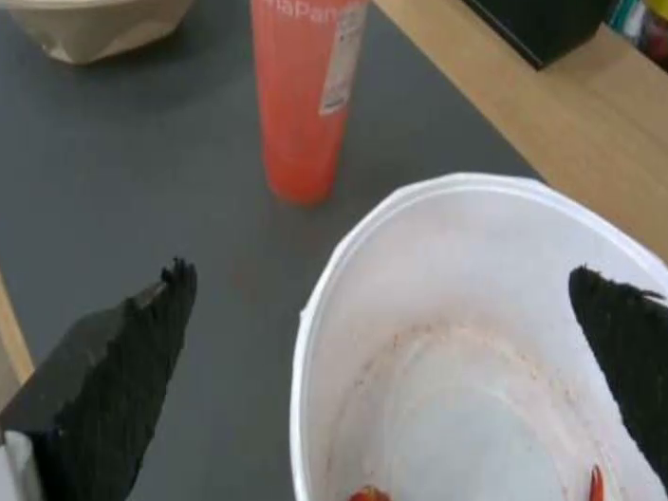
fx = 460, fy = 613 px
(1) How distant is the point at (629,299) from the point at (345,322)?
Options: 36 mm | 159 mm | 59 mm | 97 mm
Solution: 159 mm
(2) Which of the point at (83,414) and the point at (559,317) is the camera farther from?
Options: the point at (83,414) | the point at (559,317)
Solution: the point at (559,317)
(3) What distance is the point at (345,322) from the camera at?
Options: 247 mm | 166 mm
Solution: 247 mm
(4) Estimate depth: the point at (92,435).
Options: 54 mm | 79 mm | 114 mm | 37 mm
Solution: 79 mm
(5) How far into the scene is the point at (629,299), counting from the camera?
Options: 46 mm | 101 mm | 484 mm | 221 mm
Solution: 101 mm
